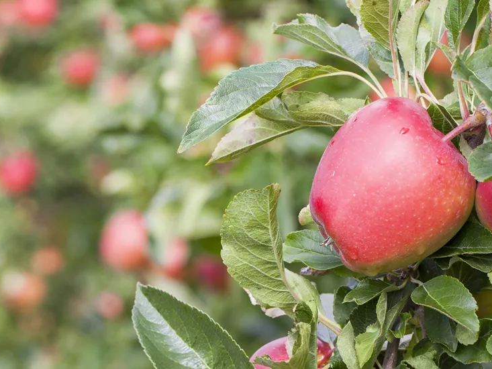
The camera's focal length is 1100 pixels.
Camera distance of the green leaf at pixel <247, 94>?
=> Approximately 46.8 cm.
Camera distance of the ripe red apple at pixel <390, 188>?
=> Approximately 46.7 cm.
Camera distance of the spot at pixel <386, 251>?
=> Approximately 47.0 cm.
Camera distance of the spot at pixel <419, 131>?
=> Approximately 47.1 cm.
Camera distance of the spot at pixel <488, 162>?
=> Approximately 45.1 cm.
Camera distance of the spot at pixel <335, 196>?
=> Approximately 47.7 cm.
